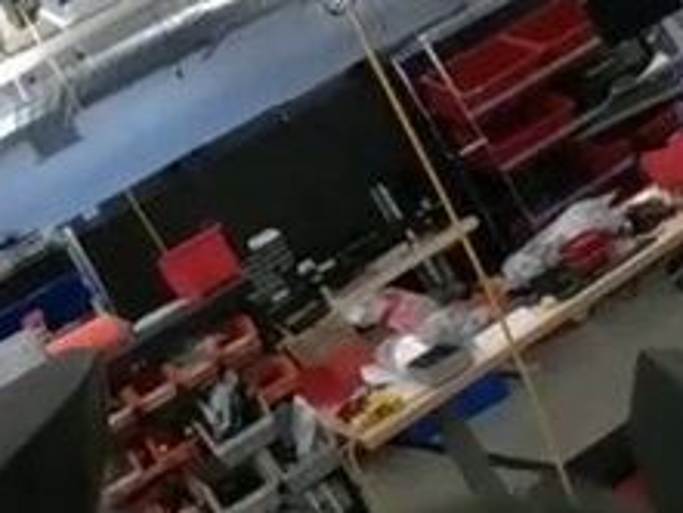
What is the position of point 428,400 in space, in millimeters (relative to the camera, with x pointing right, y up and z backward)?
(188, -318, -2269)

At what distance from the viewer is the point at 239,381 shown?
85.98 inches

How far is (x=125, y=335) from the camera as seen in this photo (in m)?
2.14

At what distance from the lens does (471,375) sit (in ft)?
7.54

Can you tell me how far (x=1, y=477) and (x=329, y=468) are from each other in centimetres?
216.8

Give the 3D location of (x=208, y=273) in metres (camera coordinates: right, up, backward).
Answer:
(-0.296, -0.036, -2.198)

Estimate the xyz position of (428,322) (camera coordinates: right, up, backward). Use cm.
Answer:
(21.1, -16.4, -254.3)

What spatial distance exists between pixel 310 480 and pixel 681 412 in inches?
83.73

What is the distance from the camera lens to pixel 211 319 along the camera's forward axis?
2.18 m

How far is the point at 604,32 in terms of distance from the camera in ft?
15.53

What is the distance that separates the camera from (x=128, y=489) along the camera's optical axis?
2143mm

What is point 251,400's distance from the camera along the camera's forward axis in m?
2.19

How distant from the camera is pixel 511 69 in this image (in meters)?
4.78

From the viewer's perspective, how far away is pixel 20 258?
13.860 feet
